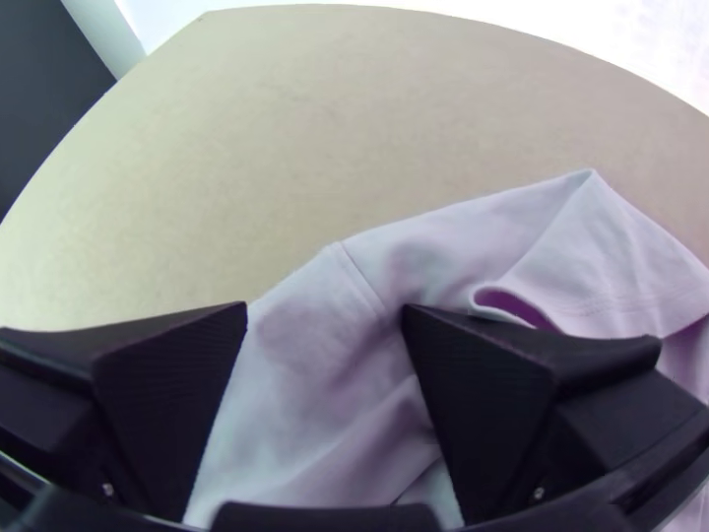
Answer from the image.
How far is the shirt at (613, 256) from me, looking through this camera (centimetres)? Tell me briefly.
The shirt at (613, 256) is at a depth of 10.7 centimetres.
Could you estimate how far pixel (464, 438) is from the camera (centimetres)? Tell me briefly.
Pixel (464, 438) lies at roughly 7.9 centimetres from the camera.
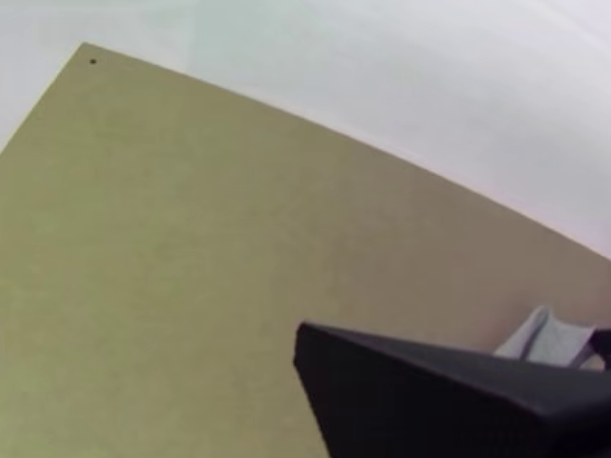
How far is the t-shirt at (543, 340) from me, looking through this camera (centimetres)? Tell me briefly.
The t-shirt at (543, 340) is at a depth of 50.2 centimetres.
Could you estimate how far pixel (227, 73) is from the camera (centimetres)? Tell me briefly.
Pixel (227, 73) lies at roughly 54.9 centimetres from the camera.
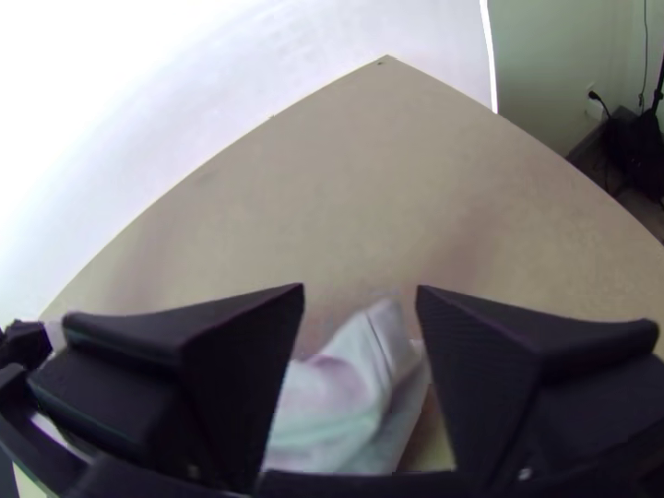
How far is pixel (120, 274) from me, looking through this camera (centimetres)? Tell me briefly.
Pixel (120, 274) is at a depth of 37.9 centimetres.
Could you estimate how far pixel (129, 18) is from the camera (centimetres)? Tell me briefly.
Pixel (129, 18) lies at roughly 26.5 centimetres from the camera.
